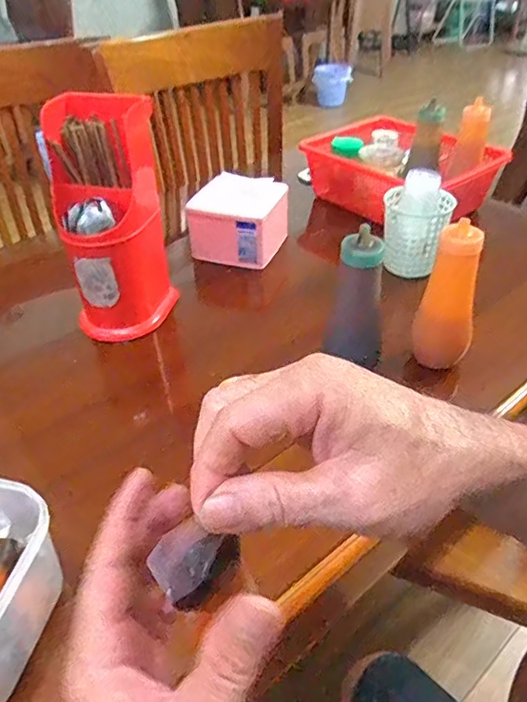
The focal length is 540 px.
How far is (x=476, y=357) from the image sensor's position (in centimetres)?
121.6

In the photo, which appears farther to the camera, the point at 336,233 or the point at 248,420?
the point at 336,233

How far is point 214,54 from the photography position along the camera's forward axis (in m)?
1.043

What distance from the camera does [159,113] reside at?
1064 mm

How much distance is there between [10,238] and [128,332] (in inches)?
20.51

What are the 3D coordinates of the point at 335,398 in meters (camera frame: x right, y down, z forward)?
(0.029, 0.019, 0.221)

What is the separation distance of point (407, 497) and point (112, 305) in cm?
54.8

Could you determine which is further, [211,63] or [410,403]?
[211,63]

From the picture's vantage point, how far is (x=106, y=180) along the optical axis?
0.657 metres

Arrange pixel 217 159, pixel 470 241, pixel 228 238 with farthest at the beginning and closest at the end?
pixel 217 159
pixel 228 238
pixel 470 241

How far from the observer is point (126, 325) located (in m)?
0.716

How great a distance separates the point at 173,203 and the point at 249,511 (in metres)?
1.041

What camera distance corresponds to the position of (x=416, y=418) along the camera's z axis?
224 mm

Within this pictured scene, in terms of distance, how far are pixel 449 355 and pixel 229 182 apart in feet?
1.411

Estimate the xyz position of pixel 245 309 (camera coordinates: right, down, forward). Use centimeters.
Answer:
(-3.0, -7.0, 92.3)

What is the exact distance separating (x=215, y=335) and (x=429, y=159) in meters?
0.477

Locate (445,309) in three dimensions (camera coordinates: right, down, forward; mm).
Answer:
(204, -46, 610)

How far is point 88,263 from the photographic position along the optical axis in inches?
25.82

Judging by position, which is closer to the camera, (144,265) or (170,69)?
(144,265)

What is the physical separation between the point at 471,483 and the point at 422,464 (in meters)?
0.025

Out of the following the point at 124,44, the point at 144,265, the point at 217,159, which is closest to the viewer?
the point at 144,265

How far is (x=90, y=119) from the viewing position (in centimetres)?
62.7

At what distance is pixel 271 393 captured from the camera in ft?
0.741
